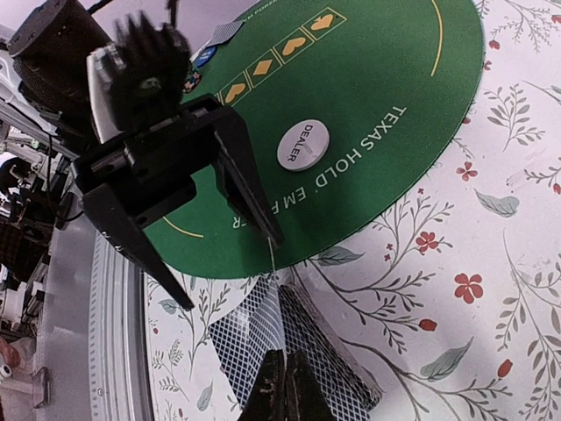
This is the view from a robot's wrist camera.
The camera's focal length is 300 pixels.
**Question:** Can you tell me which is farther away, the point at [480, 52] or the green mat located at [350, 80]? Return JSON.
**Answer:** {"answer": "green mat located at [350, 80]"}

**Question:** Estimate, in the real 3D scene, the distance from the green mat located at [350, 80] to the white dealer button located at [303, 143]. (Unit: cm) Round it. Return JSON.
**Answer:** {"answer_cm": 7}

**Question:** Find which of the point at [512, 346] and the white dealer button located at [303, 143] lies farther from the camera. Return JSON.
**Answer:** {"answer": "white dealer button located at [303, 143]"}

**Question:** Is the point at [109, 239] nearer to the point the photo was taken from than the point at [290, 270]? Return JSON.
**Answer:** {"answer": true}

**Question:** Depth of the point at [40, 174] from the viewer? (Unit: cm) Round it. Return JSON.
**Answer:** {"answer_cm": 104}

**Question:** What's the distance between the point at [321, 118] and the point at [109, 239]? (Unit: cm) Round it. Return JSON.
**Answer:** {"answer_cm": 18}

